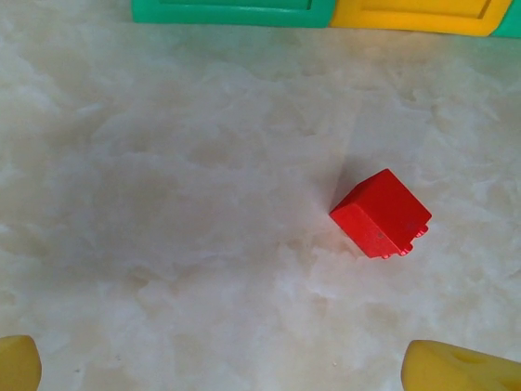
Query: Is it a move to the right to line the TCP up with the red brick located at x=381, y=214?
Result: yes
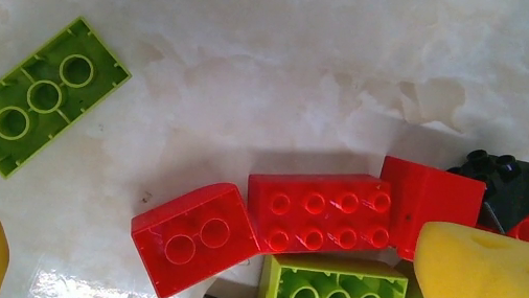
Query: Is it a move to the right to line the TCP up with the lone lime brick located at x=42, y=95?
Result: no
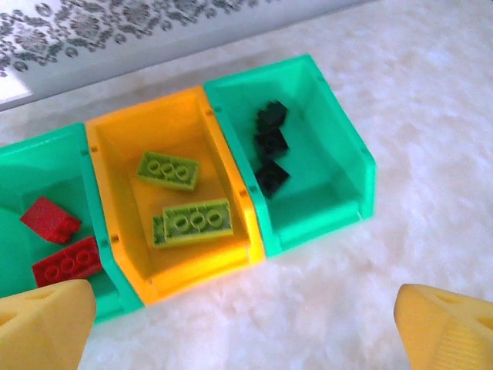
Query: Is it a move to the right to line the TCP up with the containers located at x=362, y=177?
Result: yes
